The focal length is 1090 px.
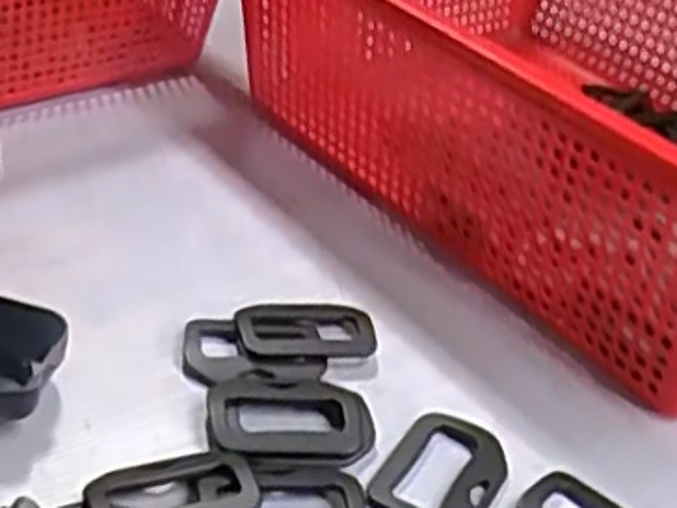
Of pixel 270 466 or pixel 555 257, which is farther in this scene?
pixel 555 257

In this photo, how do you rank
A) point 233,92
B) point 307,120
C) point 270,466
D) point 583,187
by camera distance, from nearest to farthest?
point 270,466 < point 583,187 < point 307,120 < point 233,92

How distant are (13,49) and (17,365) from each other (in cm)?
22.9

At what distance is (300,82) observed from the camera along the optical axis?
1.990ft

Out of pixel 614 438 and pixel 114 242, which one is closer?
pixel 614 438

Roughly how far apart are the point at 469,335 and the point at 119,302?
162mm

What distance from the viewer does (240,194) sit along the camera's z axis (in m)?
0.582

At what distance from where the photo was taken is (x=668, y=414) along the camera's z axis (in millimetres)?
485

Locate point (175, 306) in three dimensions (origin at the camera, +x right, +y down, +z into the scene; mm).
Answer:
(-73, 24, 488)

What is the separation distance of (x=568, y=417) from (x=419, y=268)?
114 millimetres

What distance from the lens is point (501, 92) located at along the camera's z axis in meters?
0.477

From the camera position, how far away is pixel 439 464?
0.437 m

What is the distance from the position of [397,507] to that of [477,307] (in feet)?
0.461

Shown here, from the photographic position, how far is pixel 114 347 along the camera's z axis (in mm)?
456

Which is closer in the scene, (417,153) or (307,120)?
(417,153)

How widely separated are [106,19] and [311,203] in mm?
165

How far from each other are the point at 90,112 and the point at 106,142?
0.038 m

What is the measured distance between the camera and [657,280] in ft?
1.502

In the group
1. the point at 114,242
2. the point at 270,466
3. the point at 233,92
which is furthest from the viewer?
the point at 233,92

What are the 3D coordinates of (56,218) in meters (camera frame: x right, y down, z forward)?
(-0.140, -0.017, 0.532)

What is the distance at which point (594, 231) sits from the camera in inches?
18.64

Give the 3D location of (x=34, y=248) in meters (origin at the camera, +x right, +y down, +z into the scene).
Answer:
(-0.143, -0.003, 0.506)

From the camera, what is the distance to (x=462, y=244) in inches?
21.48
